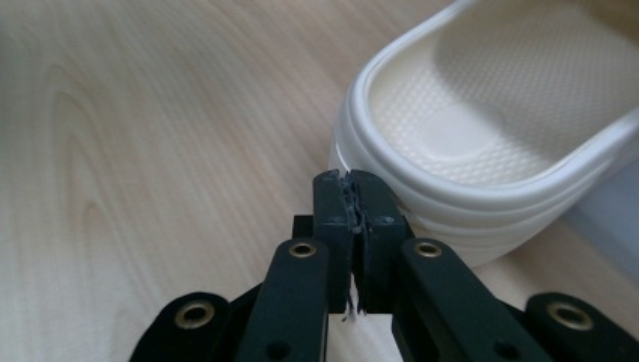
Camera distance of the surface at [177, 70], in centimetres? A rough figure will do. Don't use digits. Twenty-one centimetres.
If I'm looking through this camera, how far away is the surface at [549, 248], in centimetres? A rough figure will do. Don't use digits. Fifteen centimetres.
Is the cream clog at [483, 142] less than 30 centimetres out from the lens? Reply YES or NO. YES.
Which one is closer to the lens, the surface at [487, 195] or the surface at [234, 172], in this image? The surface at [487, 195].
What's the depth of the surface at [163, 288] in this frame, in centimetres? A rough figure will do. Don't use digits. Fourteen centimetres.
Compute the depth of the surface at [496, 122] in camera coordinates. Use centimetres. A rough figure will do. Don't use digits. Seventeen centimetres.
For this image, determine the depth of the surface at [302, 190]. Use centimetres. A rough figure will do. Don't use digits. Sixteen centimetres.
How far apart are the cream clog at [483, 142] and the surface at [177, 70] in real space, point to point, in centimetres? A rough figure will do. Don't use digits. Nineteen centimetres.
